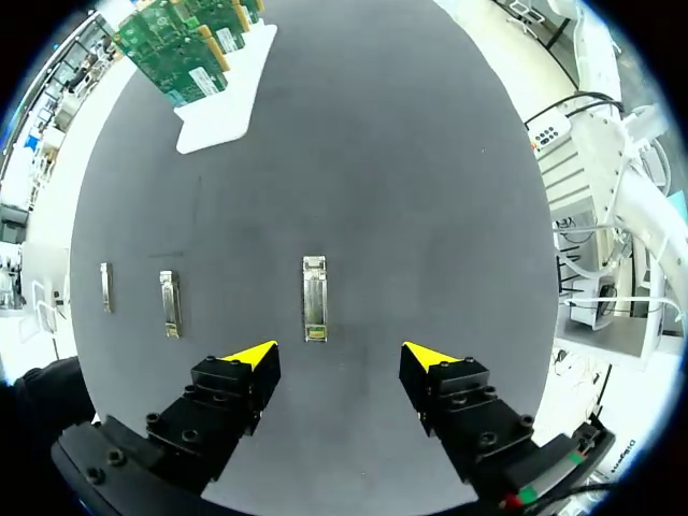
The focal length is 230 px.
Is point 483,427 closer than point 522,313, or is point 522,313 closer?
point 483,427

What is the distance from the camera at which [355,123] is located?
16.4 cm

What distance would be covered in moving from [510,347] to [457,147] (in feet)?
0.588

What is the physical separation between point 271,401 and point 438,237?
17.9 cm

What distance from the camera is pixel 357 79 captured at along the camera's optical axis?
169 mm

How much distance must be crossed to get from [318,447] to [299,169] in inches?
8.96

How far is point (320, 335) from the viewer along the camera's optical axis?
0.484 feet

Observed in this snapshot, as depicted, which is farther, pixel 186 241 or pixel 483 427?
pixel 186 241

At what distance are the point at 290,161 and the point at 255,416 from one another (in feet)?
0.547

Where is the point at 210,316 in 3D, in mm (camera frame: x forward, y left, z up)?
(152, 107, -43)

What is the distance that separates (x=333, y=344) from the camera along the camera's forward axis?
0.150 m

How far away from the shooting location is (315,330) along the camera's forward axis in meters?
0.147

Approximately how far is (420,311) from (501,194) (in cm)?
12.6

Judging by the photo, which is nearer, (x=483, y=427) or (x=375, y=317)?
(x=483, y=427)

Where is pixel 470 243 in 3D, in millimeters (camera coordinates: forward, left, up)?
(155, -95, 14)

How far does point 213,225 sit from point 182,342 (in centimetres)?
10.6

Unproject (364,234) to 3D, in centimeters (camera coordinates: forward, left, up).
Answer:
(15.6, -1.3, 1.9)

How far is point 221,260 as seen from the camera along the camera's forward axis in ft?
0.510

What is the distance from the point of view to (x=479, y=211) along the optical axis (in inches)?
6.17

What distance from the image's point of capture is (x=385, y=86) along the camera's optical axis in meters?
0.168

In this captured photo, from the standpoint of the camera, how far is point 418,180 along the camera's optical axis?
0.159m
